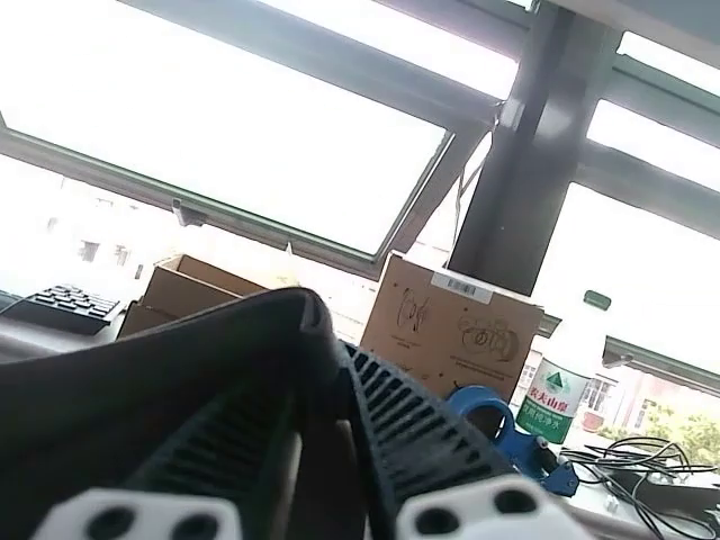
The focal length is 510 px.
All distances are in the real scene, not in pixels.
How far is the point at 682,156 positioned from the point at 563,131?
22.6 cm

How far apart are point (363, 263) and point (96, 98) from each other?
1.943 feet

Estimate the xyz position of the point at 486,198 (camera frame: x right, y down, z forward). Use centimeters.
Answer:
(19.8, -9.7, 77.1)

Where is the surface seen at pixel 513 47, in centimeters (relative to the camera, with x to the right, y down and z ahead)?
(23.1, -31.3, 74.8)

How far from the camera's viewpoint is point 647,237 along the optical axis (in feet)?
3.295

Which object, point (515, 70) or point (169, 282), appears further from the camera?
point (515, 70)

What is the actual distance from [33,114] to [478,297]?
914mm

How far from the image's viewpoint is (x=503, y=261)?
0.768 metres

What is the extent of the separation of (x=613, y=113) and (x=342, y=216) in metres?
0.530

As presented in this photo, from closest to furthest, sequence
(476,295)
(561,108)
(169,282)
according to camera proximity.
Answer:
(169,282) < (476,295) < (561,108)

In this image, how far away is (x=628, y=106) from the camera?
0.771 meters

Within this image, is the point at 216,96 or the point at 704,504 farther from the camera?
the point at 216,96

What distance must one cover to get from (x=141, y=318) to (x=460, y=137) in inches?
23.19

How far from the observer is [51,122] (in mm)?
994

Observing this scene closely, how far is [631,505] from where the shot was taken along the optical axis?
0.596m

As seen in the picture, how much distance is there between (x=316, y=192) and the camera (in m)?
1.039

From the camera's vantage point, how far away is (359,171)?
98.2cm

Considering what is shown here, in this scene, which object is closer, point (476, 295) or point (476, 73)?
point (476, 295)

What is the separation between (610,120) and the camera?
806 millimetres

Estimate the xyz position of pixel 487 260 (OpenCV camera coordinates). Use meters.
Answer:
(0.200, -0.003, 0.771)

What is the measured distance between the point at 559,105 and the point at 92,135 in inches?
33.63

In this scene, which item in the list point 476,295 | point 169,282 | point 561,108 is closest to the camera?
point 169,282

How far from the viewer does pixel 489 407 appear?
0.613 metres
